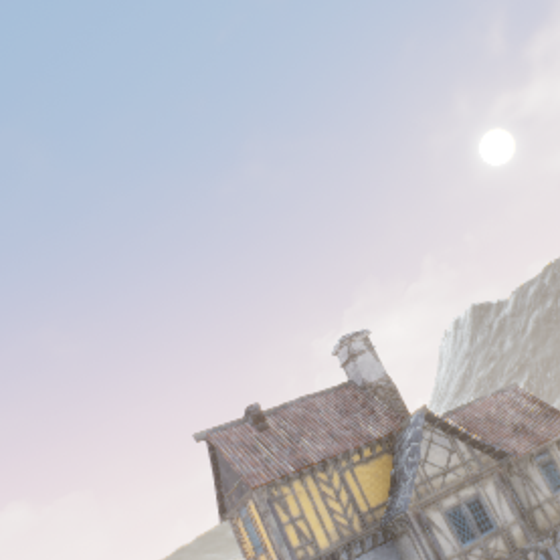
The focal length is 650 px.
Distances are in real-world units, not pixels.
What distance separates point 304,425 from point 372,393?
3696 millimetres

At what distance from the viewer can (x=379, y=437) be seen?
23865 millimetres

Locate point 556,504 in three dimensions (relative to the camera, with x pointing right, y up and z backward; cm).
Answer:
(1099, -896, -2369)

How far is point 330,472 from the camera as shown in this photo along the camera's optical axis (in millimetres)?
22991

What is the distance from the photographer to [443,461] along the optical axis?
22.4m

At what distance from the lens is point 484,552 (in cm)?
2089

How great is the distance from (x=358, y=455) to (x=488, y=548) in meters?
5.68

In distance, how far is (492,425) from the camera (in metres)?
26.0

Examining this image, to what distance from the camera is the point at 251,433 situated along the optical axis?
80.7ft

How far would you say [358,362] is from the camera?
90.0 ft

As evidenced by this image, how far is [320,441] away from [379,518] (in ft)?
11.6

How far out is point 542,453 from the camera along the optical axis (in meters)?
24.7

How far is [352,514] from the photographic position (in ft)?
73.1

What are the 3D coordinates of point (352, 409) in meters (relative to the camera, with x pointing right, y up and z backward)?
(3.07, -5.43, -25.76)

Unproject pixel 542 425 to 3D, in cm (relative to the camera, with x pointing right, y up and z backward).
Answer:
(1112, -624, -2562)
